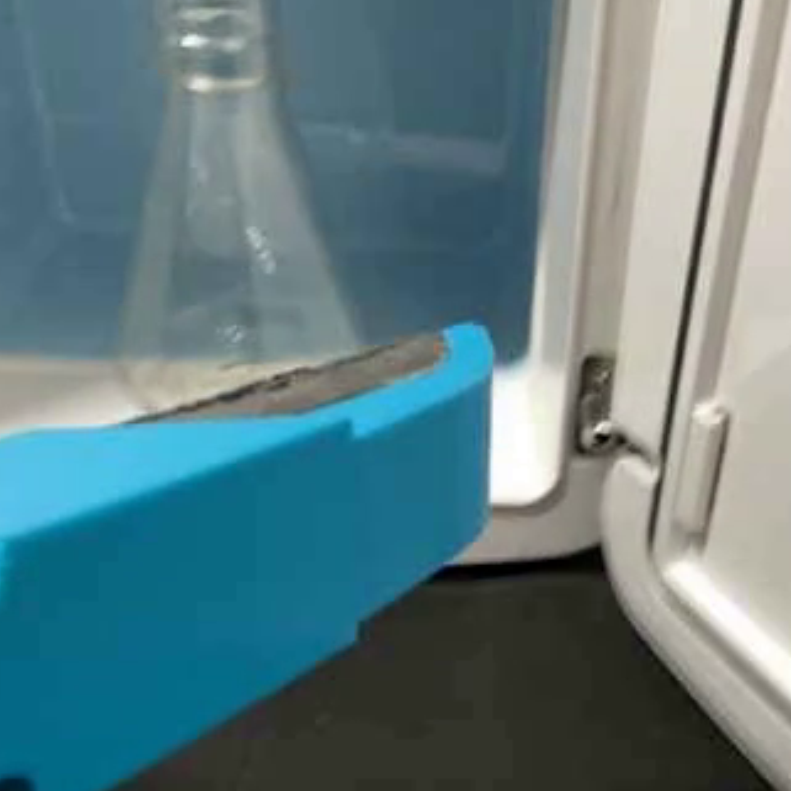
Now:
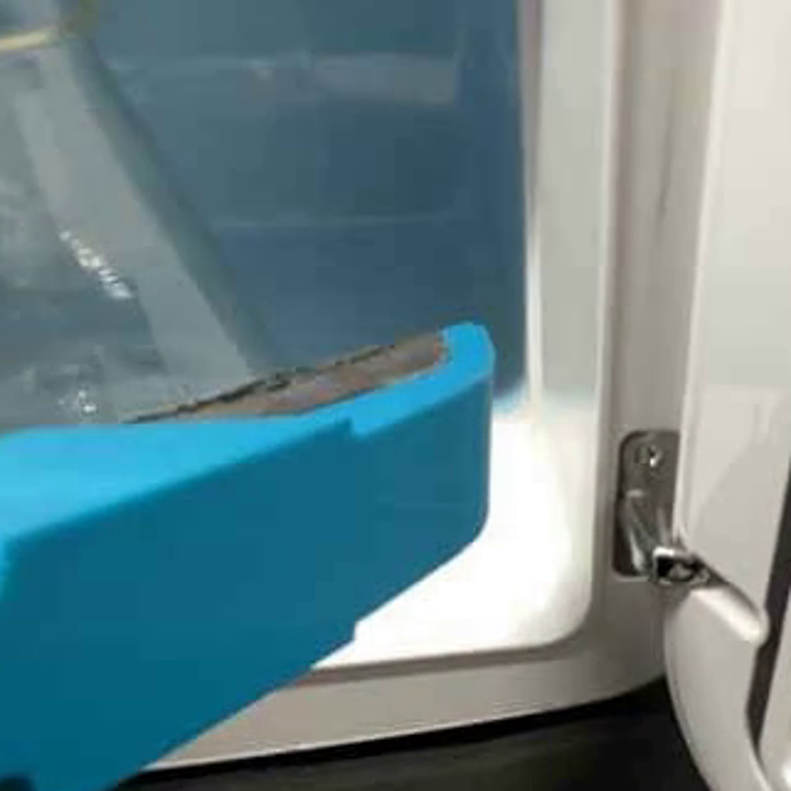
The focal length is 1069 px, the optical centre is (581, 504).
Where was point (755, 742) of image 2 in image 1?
[649, 556]
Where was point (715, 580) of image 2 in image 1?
[632, 450]
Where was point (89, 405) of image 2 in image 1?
[245, 324]
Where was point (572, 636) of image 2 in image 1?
[546, 498]
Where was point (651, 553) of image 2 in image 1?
[594, 433]
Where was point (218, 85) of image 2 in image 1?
[333, 141]
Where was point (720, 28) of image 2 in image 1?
[644, 108]
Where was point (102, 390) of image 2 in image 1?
[254, 315]
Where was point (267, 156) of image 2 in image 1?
[362, 194]
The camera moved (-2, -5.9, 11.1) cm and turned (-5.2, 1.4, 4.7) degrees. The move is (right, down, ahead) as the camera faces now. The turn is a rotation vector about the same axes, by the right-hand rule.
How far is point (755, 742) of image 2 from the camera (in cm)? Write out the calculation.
Same point in image 1: (649, 556)
Lens distortion: small
Without the rotation = (649, 556) rotated by (5.2, -1.4, -4.7) degrees = (623, 454)
Shift in y = 454 - 742 = -288 px
Pixels from centre = 454 - 504 = -50 px
Depth = (focal length × move down - pixels from centre × move ahead) / shift = (1069 × (-5.9) - (-50) × 11.1) / (-288) = (-6307.1 - (-555)) / (-288) = -5752.1 / (-288) = 20.0 cm
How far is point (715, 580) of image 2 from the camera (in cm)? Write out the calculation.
Same point in image 1: (632, 450)
Lens distortion: small
Without the rotation = (632, 450) rotated by (5.2, -1.4, -4.7) degrees = (598, 349)
Shift in y = 349 - 580 = -231 px
Pixels from centre = 349 - 504 = -155 px
Depth = (focal length × move down - pixels from centre × move ahead) / shift = (1069 × (-5.9) - (-155) × 11.1) / (-231) = (-6307.1 - (-1720.5)) / (-231) = -4586.6 / (-231) = 19.9 cm
